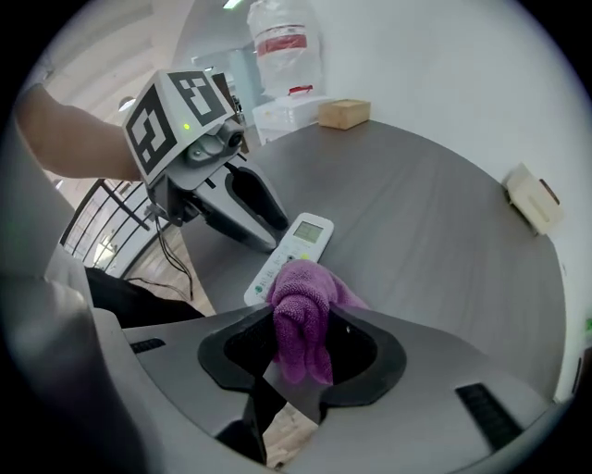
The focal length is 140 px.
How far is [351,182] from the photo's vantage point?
0.783ft

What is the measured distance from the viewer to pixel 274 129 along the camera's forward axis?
0.533 m

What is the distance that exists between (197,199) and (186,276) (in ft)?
4.343

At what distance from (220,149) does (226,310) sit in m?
0.175

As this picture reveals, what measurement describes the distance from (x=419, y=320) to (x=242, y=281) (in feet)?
0.691

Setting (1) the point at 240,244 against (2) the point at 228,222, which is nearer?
(2) the point at 228,222

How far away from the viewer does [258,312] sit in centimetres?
8.2

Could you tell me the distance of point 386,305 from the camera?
5.00 inches

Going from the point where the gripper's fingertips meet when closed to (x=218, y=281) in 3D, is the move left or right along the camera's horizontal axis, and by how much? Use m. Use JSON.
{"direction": "left", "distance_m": 0.103}

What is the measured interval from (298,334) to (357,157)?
1.140 feet

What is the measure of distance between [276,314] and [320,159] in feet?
1.036

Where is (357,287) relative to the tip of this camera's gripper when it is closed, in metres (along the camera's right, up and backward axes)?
(0.069, -0.005, -0.036)

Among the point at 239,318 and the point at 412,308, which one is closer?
the point at 239,318

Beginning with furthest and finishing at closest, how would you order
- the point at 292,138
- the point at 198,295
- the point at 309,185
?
the point at 198,295 → the point at 292,138 → the point at 309,185

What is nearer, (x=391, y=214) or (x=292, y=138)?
(x=391, y=214)

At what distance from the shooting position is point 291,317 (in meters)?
0.079

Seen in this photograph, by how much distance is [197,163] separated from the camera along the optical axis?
3.62 inches

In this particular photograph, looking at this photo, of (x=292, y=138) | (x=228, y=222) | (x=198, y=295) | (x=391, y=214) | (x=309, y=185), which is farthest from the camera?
(x=198, y=295)

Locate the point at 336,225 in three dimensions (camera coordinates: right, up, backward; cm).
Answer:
(4.9, 1.3, -19.1)

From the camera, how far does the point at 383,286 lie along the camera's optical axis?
138mm

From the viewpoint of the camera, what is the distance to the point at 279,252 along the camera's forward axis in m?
0.158

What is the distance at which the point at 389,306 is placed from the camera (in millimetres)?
125

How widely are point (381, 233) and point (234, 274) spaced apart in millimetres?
204

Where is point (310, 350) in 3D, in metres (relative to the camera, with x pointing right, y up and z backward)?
(0.006, -0.081, -0.082)

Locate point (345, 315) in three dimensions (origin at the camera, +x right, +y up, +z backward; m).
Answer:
(0.028, -0.051, -0.079)

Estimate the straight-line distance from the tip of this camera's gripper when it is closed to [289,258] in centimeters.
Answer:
5.3

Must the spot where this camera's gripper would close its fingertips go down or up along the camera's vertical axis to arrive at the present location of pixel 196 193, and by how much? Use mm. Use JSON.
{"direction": "up", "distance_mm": 86}
